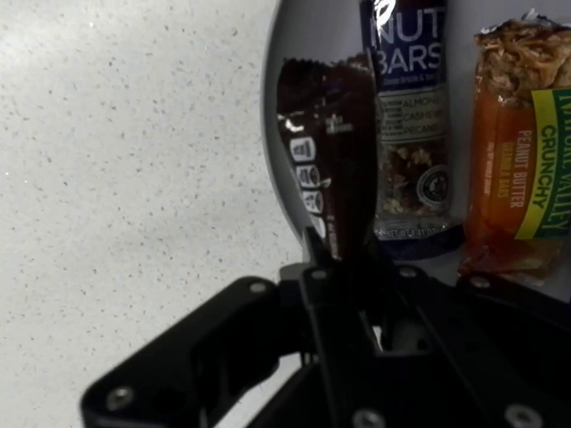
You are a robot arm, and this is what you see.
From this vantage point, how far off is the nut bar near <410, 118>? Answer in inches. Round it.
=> 8 inches
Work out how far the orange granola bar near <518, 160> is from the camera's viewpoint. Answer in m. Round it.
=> 0.19 metres
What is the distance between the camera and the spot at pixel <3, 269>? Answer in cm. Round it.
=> 29 centimetres
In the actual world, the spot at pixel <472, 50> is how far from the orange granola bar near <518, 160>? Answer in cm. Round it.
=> 6 centimetres
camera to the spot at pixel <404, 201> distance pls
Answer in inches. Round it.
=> 9 inches
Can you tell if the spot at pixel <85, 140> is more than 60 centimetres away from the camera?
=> nope
